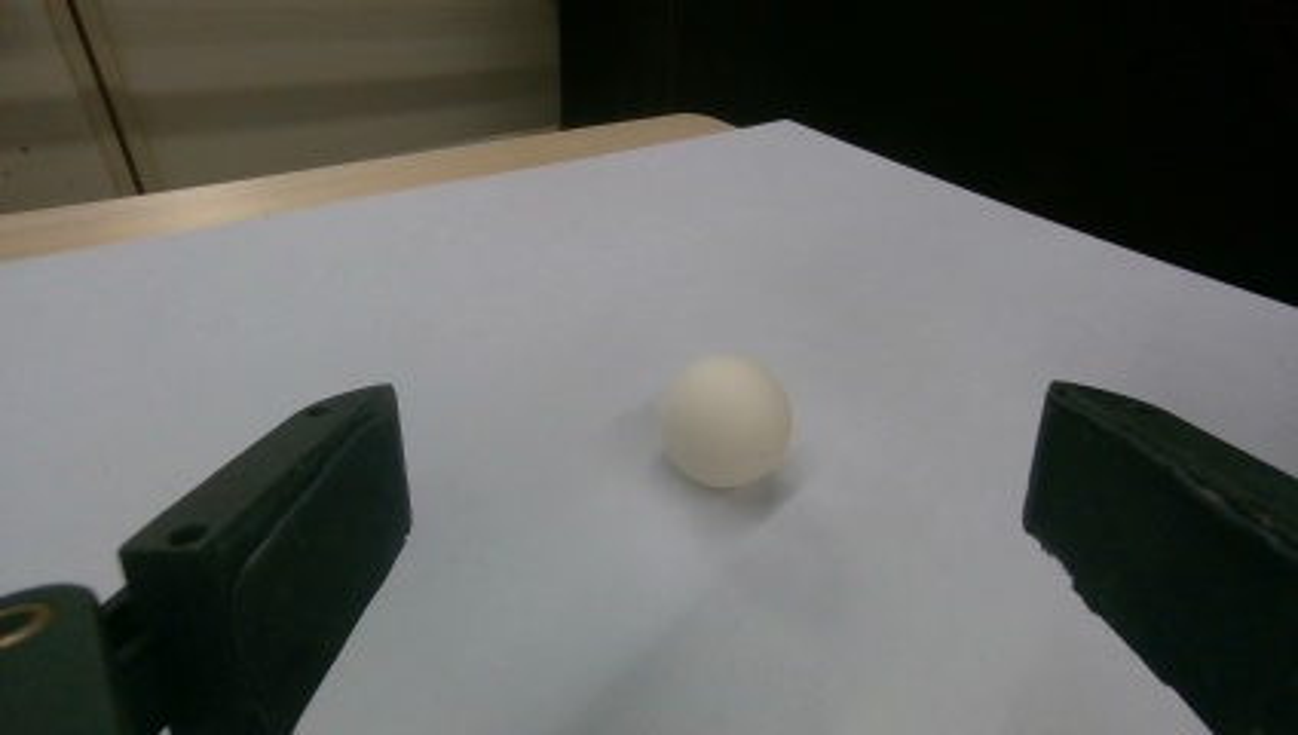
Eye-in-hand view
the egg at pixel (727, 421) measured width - 3.8 cm.
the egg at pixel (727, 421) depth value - 18.4 cm.
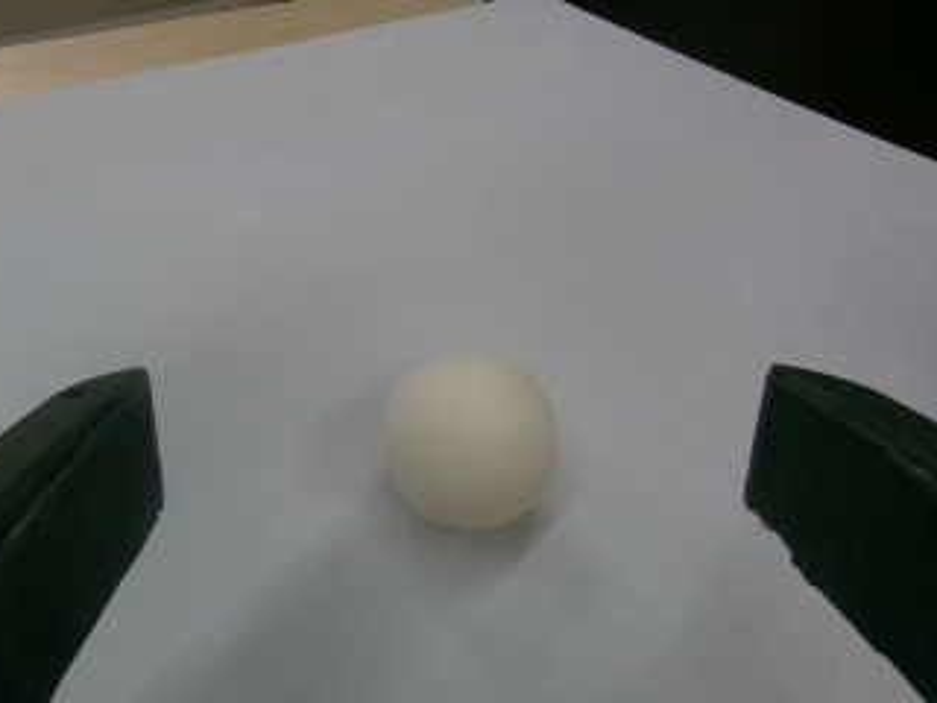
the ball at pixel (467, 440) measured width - 3.8 cm.
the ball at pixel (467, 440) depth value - 12.9 cm.
